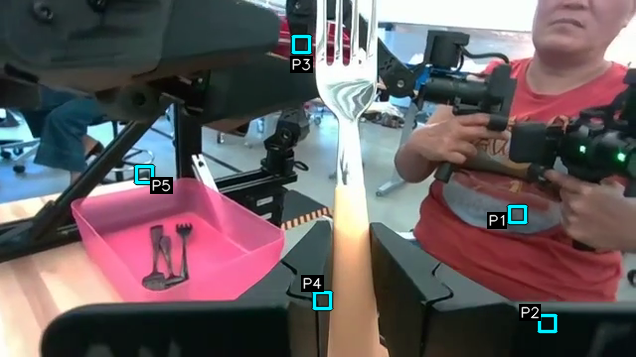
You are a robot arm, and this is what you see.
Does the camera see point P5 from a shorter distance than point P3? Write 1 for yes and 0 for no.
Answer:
0
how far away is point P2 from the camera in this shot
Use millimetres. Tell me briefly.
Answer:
The camera is 35 mm from point P2.
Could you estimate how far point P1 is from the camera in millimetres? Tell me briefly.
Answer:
Depth: 595 mm.
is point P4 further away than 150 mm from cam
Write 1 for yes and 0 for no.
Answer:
0
